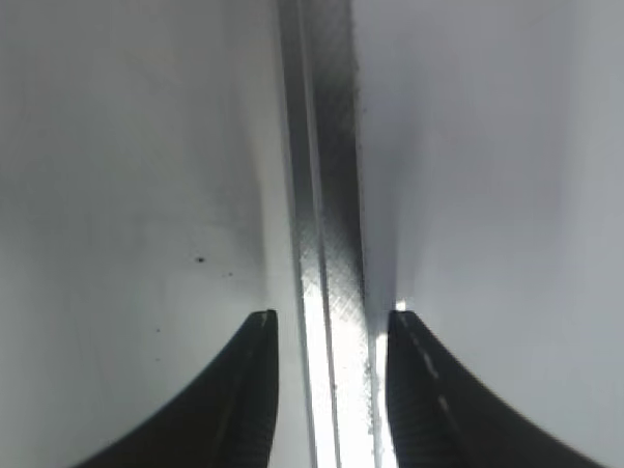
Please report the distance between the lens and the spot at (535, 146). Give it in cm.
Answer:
12.4 cm
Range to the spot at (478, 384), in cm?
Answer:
8.6 cm
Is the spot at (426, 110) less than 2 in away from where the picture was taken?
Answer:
no
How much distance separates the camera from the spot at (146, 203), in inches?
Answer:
5.1 in
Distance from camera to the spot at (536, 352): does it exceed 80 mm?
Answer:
yes
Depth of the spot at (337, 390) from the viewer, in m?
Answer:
0.143 m
